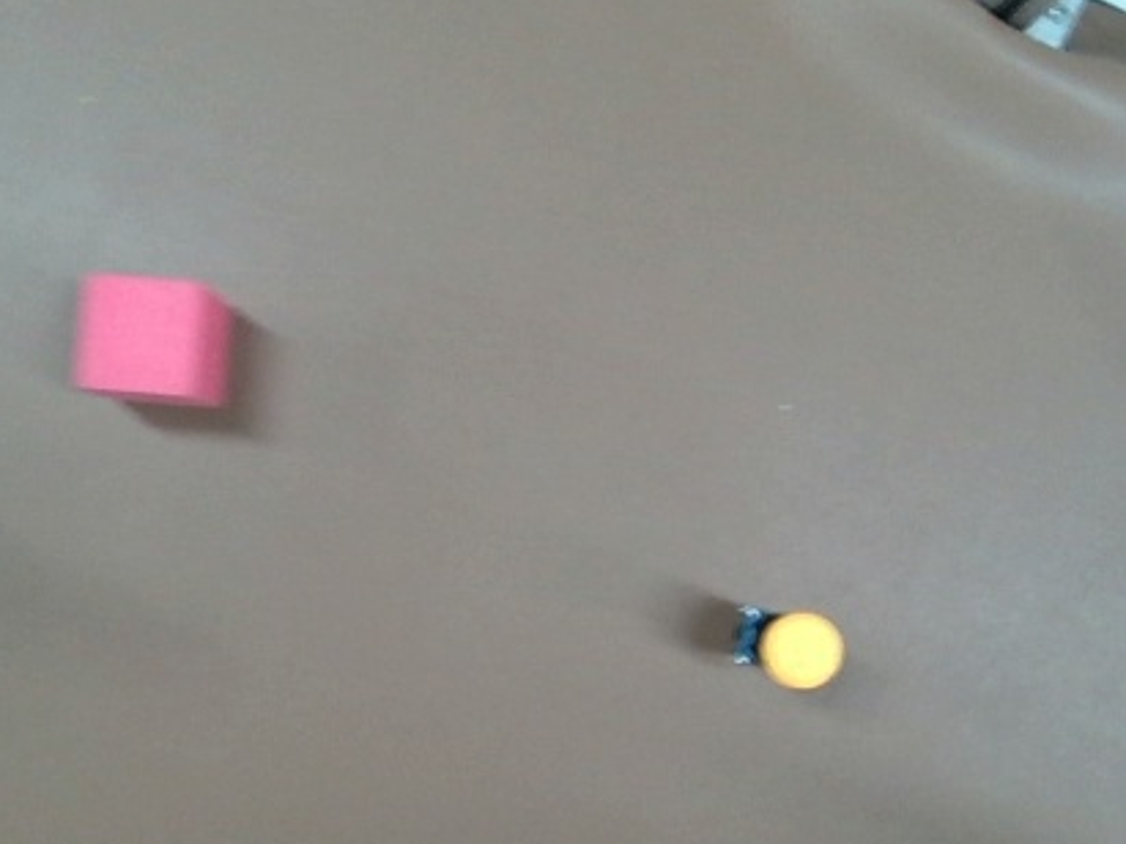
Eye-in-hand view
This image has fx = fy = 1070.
Splitting the photo down the middle, which half would be safe to throw away if the pink cube at (152, 335) is needed, left or right?
right

Is the pink cube at (152, 335) neither right of the centre nor in the exact middle of the photo?
yes

